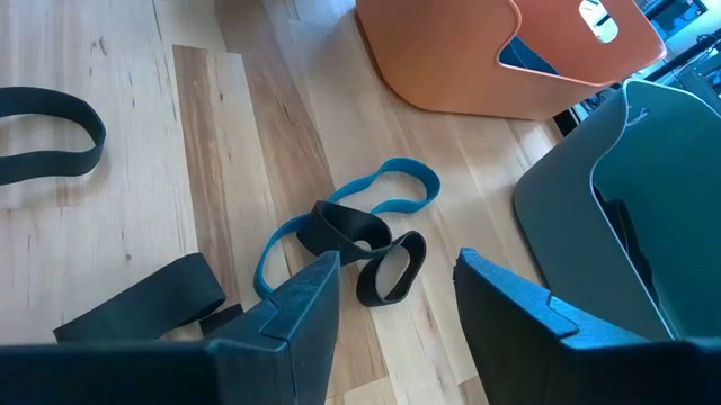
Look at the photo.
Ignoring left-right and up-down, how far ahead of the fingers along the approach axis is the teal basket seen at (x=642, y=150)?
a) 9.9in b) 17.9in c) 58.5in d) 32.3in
a

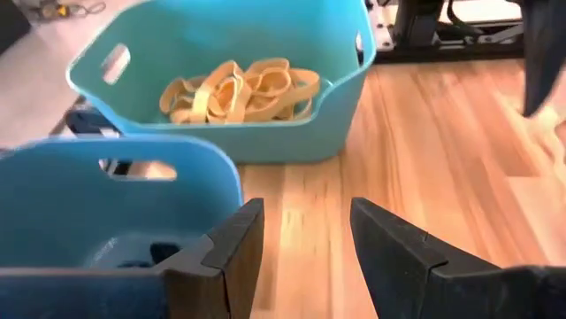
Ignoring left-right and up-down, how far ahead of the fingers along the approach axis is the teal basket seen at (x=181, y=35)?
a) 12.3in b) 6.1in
a

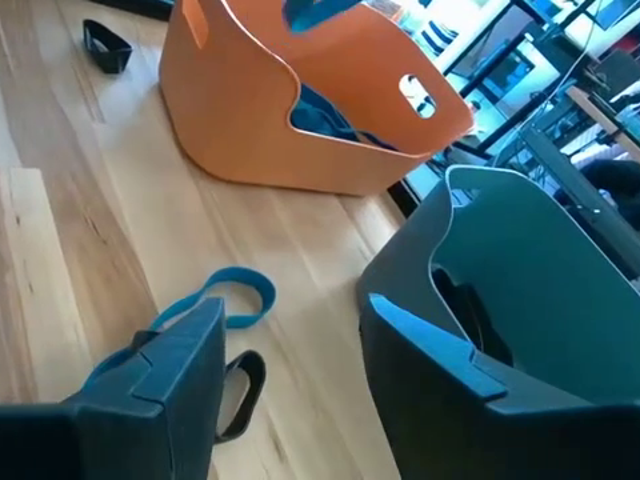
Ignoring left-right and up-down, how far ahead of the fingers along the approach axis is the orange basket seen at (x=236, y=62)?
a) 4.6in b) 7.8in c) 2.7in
b

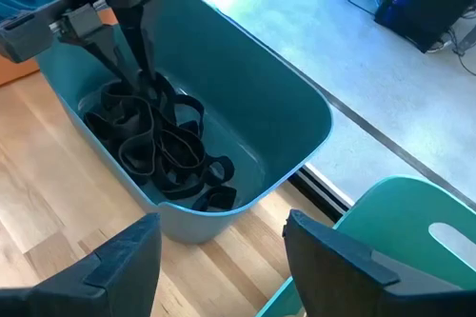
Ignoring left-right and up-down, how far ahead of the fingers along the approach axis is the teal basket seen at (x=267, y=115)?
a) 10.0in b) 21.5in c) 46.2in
a

